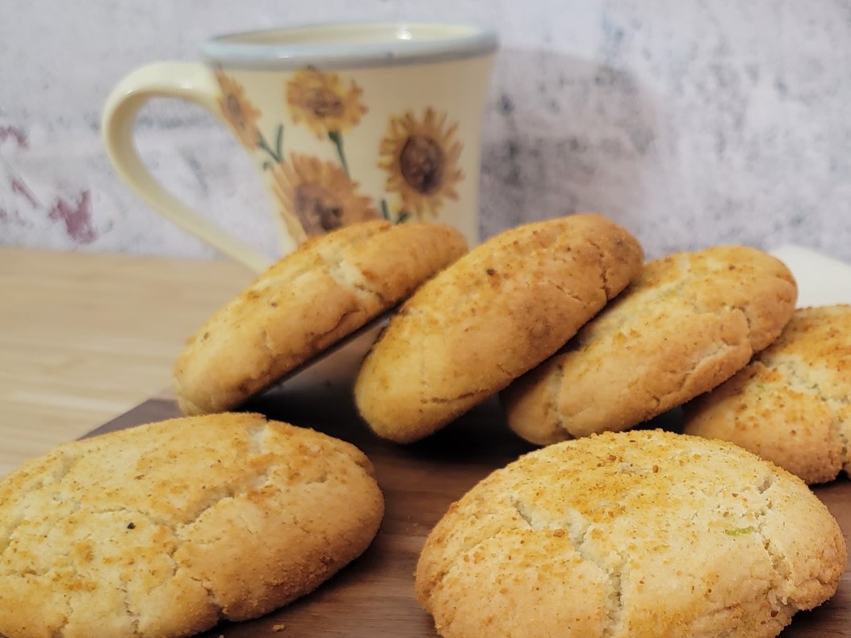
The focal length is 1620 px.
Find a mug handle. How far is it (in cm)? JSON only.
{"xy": [134, 165], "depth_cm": 52.0}
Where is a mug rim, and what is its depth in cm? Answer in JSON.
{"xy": [351, 52], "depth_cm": 48.3}
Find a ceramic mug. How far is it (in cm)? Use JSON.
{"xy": [328, 123], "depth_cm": 49.7}
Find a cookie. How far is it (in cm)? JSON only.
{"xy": [161, 531], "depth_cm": 35.7}
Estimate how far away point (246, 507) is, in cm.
36.6
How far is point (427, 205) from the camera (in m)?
0.524
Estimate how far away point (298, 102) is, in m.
0.493
